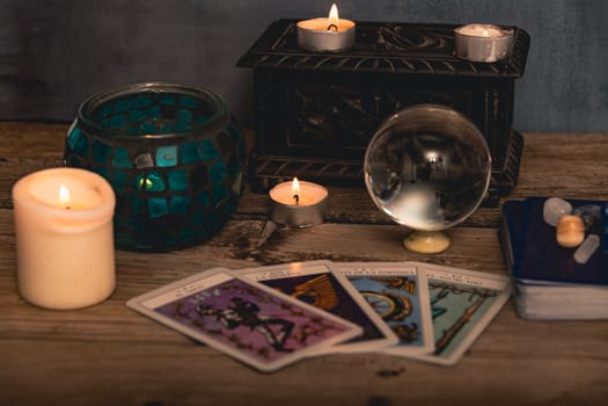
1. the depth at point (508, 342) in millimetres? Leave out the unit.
793
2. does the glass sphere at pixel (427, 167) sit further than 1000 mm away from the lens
no
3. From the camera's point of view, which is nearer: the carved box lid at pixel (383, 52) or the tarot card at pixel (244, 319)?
tarot card
